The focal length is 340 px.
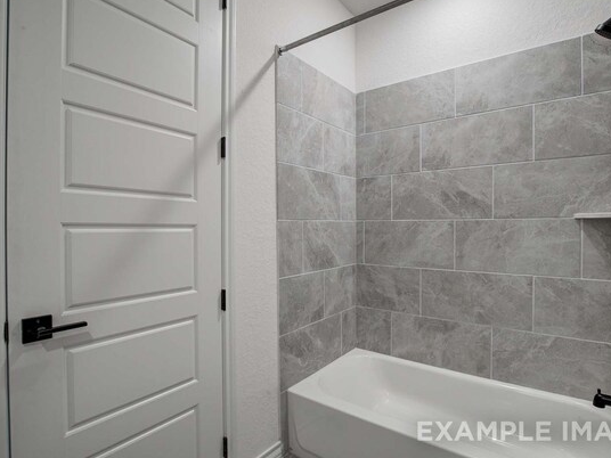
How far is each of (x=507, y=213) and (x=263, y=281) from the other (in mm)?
1425

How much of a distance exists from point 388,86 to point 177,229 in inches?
68.5

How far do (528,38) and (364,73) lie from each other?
1020 millimetres

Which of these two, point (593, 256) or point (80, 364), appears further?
point (593, 256)

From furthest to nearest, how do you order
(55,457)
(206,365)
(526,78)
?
(526,78), (206,365), (55,457)

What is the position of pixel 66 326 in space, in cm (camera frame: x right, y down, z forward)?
(-76, 31, 110)

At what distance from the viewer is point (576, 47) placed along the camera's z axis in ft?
5.50

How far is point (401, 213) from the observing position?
2.26 meters

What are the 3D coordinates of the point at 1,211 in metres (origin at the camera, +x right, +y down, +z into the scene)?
(-0.86, -0.05, 0.98)

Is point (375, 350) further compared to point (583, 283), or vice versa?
point (375, 350)

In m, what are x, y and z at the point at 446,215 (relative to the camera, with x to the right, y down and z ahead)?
(0.89, -0.08, 2.09)

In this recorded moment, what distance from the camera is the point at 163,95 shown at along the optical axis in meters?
1.36

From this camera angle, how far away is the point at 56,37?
1082mm

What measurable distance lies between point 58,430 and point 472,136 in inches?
91.4

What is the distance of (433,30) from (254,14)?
118 cm

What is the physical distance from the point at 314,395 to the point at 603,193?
5.96 ft

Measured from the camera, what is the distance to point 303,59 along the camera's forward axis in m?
2.03

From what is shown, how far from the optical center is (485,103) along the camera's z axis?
193 centimetres

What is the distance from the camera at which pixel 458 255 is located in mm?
2048

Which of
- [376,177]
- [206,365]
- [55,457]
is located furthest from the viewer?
[376,177]

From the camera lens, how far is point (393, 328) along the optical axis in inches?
91.6

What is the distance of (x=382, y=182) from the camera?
2345 millimetres

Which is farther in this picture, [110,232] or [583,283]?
[583,283]
